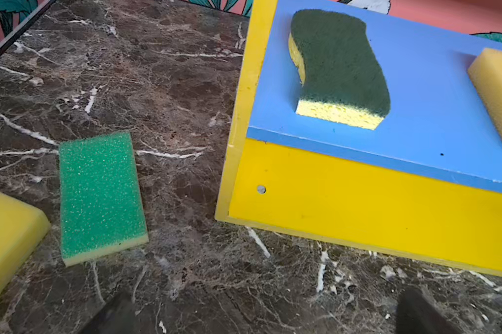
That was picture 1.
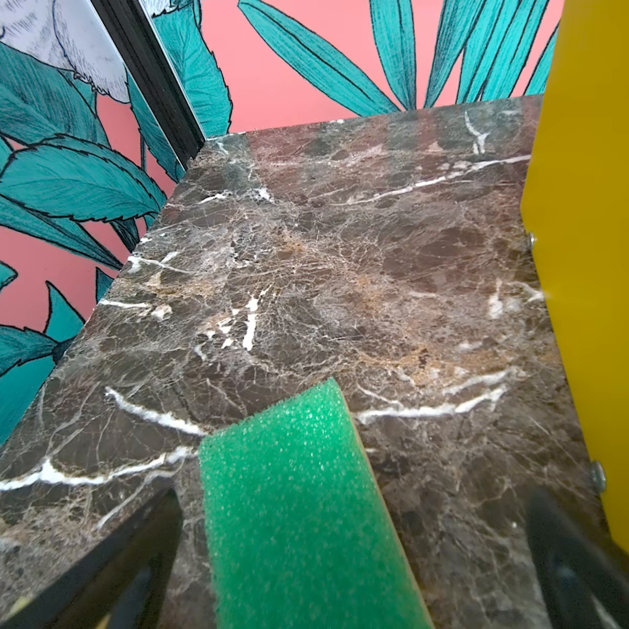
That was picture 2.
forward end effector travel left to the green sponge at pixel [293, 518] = 2.6 cm
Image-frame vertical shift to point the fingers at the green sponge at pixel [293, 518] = down
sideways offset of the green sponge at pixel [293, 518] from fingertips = 2.1 cm left
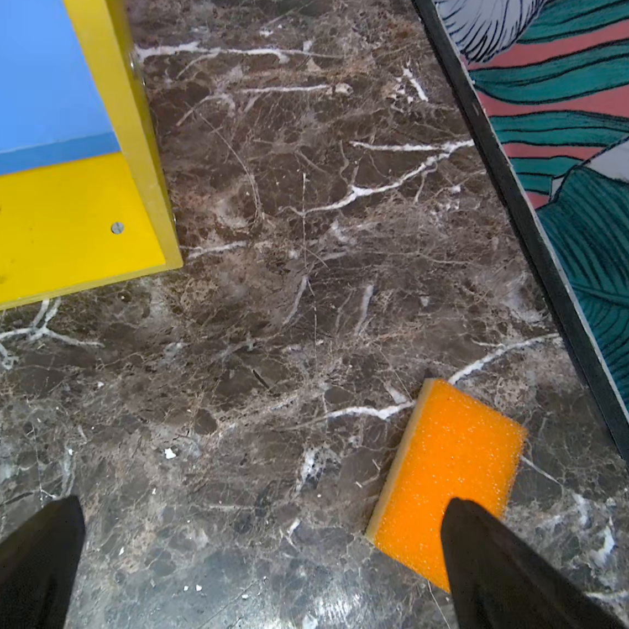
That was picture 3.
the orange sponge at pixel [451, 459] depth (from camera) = 25.0 cm
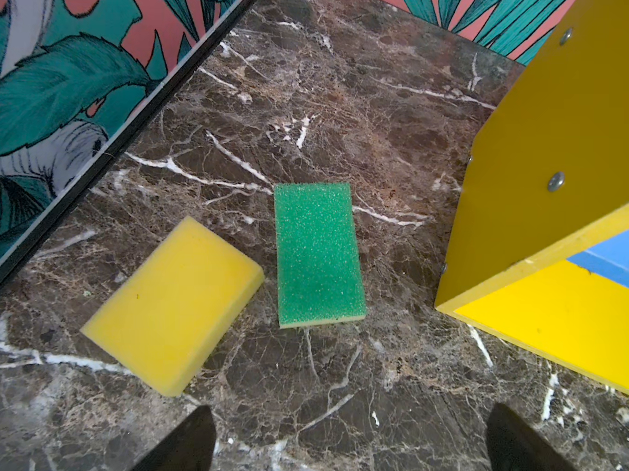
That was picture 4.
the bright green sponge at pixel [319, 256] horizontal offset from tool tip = 2.1 cm left
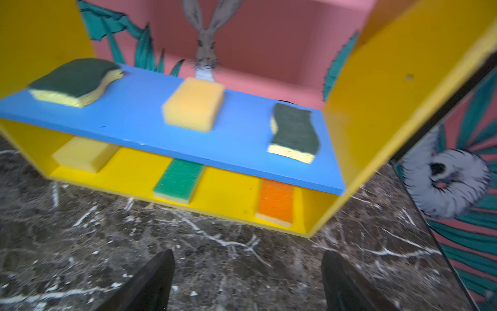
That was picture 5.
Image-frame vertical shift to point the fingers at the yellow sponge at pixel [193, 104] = up
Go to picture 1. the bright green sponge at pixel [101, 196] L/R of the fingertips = left
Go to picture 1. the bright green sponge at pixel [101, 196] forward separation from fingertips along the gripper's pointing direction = 18.9 cm
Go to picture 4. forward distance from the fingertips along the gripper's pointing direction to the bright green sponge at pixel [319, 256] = 16.4 cm
